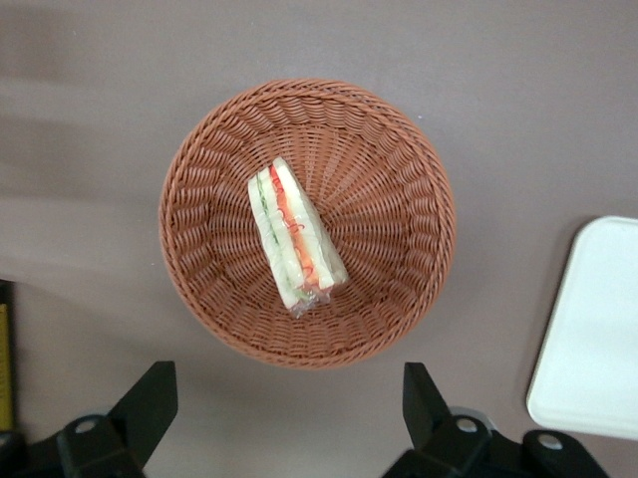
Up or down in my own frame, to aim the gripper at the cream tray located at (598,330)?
down
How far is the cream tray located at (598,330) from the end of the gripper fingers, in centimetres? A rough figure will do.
44 cm
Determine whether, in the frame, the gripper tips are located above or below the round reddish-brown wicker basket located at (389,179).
below
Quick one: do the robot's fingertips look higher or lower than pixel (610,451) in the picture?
higher
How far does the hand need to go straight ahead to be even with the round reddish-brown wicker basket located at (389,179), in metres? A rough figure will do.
0.26 m
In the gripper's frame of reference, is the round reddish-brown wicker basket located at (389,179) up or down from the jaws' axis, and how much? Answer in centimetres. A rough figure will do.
up 8 cm
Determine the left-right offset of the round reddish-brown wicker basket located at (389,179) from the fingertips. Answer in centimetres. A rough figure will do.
right 8 cm
